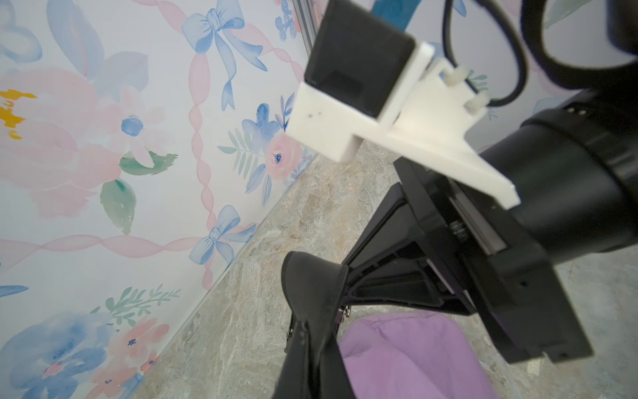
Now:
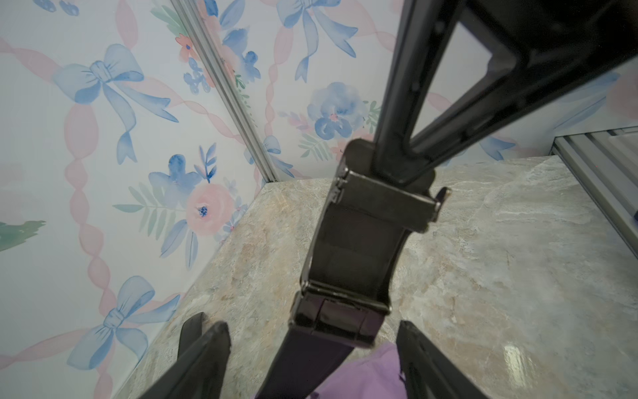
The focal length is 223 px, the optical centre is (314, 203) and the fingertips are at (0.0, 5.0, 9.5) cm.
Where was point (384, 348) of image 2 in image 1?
[430, 313]
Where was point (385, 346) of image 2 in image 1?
[432, 311]
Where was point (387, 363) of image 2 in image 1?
[431, 323]
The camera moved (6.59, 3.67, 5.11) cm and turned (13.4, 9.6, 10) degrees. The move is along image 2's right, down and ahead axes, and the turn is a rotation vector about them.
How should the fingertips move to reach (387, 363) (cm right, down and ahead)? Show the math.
Same point in image 1: (431, 323)
Lens distortion: small, but non-square pixels can throw off triangulation
Depth: about 28.0 cm
Right of the camera: about 9.3 cm
Down from the camera: about 18.9 cm
Offset = (right, down, depth) - fingertips = (9.3, 18.9, 28.0) - (0.0, 5.0, 9.5) = (9.3, 13.9, 18.5) cm
Between the fingers? no
